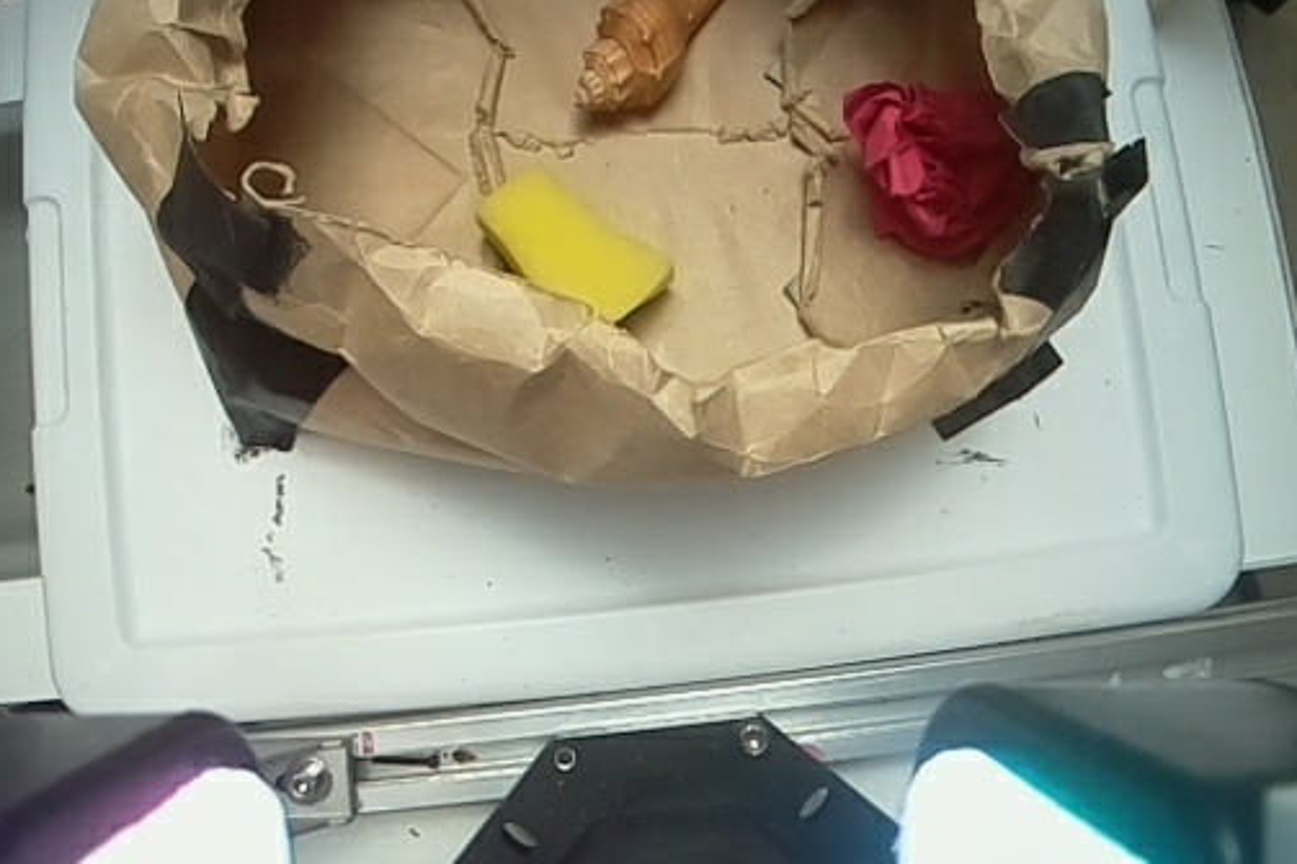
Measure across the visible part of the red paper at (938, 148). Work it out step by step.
Actual size ≈ 5.7 cm
Edge pixels: (922, 86), (968, 255)
Size in pixels = √((968 - 922)² + (255 - 86)²) = 175 px
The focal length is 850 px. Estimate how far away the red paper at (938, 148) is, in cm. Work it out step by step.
Depth = focal length × actual size / size in pixels = 850 × 5.7 / 175 = 27.7 cm
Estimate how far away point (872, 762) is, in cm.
28.3
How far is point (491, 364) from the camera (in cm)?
17.7
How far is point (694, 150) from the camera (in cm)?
30.1
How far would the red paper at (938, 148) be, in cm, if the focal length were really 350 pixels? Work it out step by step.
Depth = focal length × actual size / size in pixels = 350 × 5.7 / 175 = 11.4 cm
